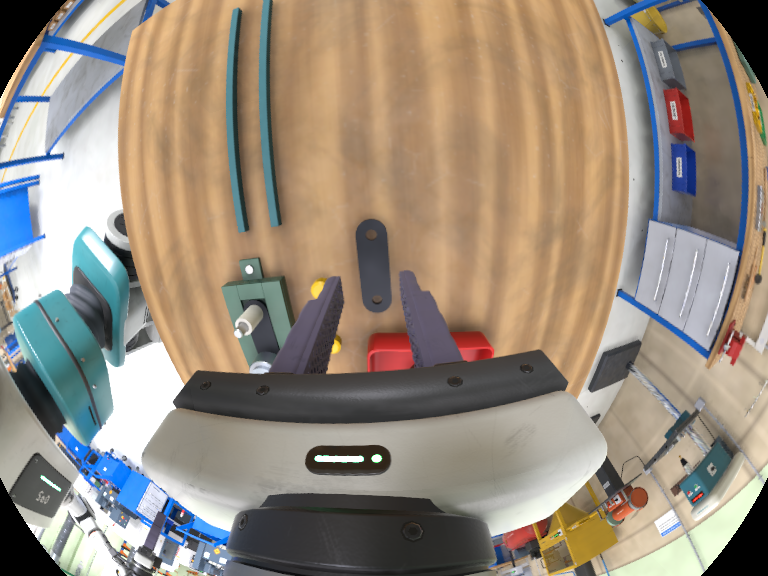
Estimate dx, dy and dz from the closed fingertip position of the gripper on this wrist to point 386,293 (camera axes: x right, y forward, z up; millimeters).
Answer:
(13, 40, -6)

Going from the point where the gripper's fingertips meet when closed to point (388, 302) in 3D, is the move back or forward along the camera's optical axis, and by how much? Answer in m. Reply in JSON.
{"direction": "forward", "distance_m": 0.043}

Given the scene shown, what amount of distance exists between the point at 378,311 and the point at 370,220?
0.09 meters

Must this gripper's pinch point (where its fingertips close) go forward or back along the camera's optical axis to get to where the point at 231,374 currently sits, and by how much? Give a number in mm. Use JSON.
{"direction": "back", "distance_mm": 131}

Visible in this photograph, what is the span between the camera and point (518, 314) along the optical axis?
26.7 cm

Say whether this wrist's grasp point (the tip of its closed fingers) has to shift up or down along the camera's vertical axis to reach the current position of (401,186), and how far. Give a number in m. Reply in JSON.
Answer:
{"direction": "up", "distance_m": 0.089}

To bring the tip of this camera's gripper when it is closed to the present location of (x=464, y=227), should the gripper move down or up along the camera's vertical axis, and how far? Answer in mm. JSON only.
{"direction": "up", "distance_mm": 56}

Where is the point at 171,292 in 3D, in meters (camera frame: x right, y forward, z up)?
(-0.265, 0.246, -0.006)

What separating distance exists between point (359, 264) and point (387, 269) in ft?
0.09

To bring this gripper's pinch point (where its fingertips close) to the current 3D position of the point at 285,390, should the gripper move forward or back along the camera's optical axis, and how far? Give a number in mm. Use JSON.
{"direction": "back", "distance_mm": 138}

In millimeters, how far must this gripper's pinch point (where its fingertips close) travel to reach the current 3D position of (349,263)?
46

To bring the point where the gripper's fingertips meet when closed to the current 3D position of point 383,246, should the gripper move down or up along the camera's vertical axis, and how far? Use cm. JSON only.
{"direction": "up", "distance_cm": 3.7}

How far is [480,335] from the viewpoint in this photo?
25.9cm

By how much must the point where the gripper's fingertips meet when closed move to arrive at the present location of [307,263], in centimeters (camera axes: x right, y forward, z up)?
(-6.3, 3.2, 2.3)

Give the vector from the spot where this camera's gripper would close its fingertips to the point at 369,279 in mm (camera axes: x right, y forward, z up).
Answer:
(-3, 34, 7)

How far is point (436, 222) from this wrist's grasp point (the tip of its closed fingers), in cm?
8.6

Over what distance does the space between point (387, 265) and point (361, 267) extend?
2.4 centimetres

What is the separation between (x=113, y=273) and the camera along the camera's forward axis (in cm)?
28.2

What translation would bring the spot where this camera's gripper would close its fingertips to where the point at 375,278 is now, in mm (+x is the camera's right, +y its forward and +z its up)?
(2, 34, 8)

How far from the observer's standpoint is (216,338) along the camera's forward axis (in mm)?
271
